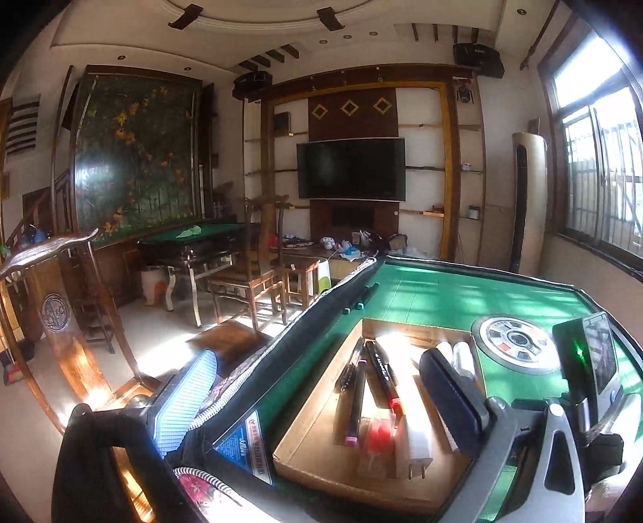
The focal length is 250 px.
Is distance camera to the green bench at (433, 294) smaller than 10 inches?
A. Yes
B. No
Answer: B
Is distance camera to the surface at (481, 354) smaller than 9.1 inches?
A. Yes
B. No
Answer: B
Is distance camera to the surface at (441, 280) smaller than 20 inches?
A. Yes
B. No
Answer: B
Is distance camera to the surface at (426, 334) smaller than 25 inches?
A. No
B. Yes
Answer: B
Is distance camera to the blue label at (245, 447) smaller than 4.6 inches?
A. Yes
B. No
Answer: B
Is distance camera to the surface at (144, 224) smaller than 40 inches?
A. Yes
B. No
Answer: B
